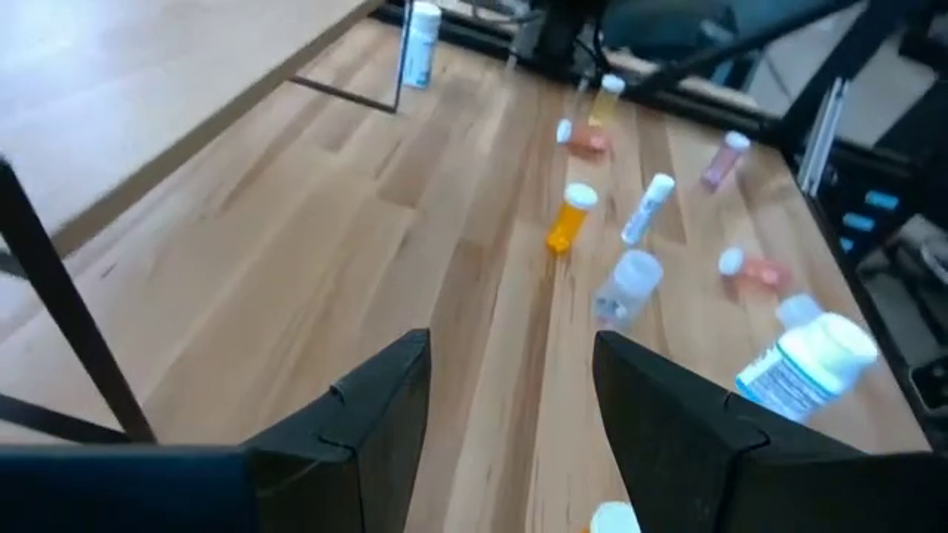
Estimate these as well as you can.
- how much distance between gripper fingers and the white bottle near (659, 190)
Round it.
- 36 cm
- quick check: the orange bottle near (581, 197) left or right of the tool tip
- Right
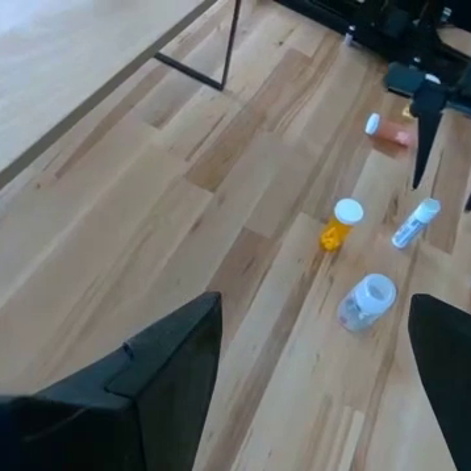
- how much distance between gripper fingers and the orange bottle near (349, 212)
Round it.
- 30 cm
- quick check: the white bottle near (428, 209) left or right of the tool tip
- Right
